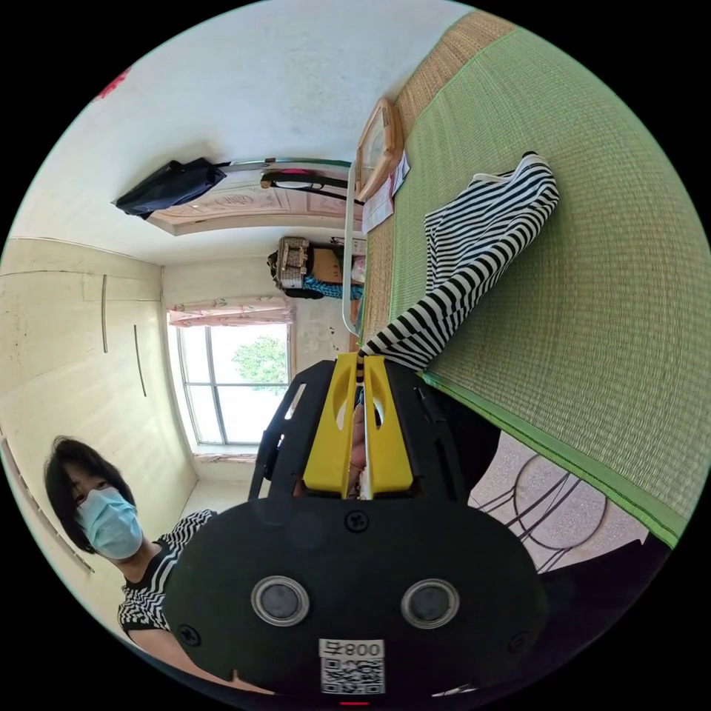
In camera coordinates, the spot at pixel (271, 338) has a depth of 3.39 meters.
From where the picture was taken, the spot at pixel (250, 237) is about 2.20 meters away.
The estimated distance from the spot at pixel (250, 237) to the spot at pixel (526, 421) is 3.07 meters.
Between the spot at pixel (509, 392) and the spot at pixel (526, 421), the greater distance from the camera belongs to the spot at pixel (509, 392).
Looking at the spot at pixel (286, 276) and the spot at pixel (302, 338), what sits nearer the lens is the spot at pixel (286, 276).
From where the picture was taken, the spot at pixel (232, 416) is about 3.62 meters away.
The estimated distance from the spot at pixel (302, 338) to the spot at pixel (232, 416) is 2.15 meters.
